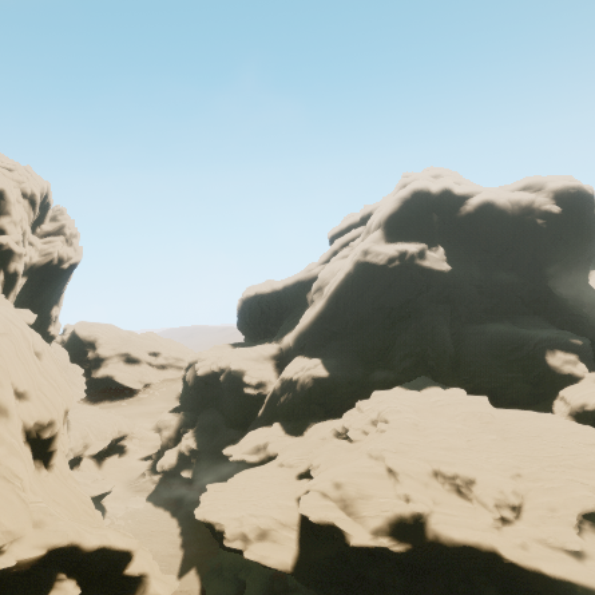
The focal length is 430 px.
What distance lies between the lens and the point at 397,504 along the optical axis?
102 feet

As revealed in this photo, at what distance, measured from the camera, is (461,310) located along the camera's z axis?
66475mm

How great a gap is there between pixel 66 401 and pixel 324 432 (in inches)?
1090

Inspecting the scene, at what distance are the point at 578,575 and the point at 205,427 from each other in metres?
50.8

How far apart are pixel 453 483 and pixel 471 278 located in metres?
40.0

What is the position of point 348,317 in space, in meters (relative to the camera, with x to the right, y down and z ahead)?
(7.67, 3.55, 67.90)

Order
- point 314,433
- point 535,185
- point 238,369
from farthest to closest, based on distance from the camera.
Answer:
1. point 535,185
2. point 238,369
3. point 314,433

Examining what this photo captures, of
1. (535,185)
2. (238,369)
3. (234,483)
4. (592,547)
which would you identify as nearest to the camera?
(592,547)

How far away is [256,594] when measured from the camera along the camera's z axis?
41.8 meters

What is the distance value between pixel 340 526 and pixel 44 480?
21208 mm

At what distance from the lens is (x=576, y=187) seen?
74.0m

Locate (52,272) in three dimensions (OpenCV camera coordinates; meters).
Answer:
(-32.24, -3.17, 54.01)

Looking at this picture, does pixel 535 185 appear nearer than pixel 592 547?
No

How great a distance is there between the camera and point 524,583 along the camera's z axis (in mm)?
27643

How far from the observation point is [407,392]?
49.3m

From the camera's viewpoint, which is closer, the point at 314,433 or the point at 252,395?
the point at 314,433

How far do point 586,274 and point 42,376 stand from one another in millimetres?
76052

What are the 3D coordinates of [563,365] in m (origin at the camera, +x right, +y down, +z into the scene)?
(31.61, 8.61, 54.15)

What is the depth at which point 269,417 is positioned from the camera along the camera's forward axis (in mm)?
60314

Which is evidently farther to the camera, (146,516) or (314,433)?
(146,516)

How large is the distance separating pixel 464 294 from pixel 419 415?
27.0 meters

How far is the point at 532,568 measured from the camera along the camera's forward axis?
90.5 feet

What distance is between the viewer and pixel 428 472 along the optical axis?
34.3 meters
